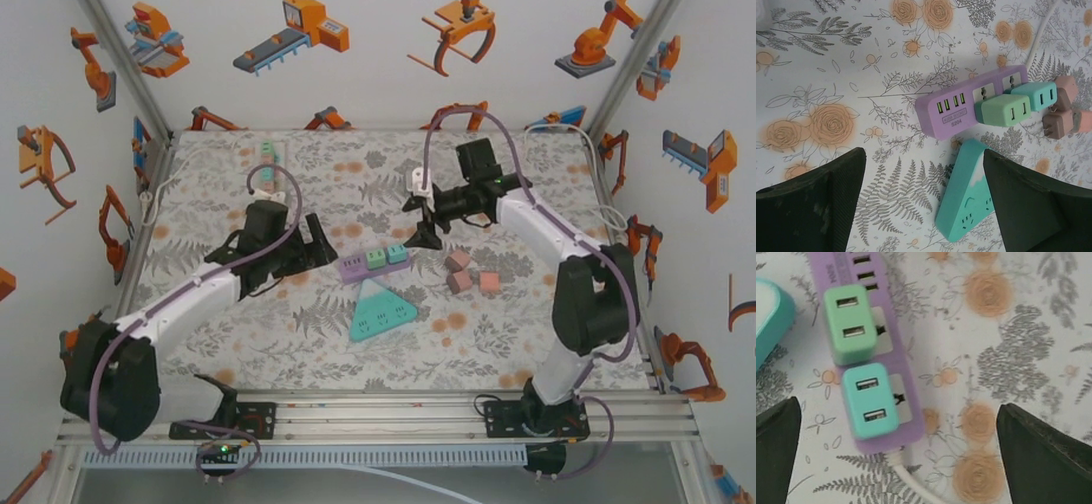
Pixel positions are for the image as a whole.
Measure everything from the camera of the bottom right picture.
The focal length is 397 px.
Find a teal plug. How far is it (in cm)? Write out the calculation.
Position in the image: (868, 403)
Endpoints: (862, 365), (880, 435)
Apparent span = sqrt((880 - 862)^2 + (435 - 365)^2) = 72 px
Actual span: about 4.1 cm
Distance from the camera = focal length * actual span / apparent span = 397 * 4.1 / 72 = 22.6 cm
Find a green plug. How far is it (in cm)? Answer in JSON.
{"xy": [848, 325], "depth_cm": 22.6}
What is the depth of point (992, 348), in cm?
31.8
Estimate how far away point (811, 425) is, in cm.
28.7
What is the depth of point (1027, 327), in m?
0.326
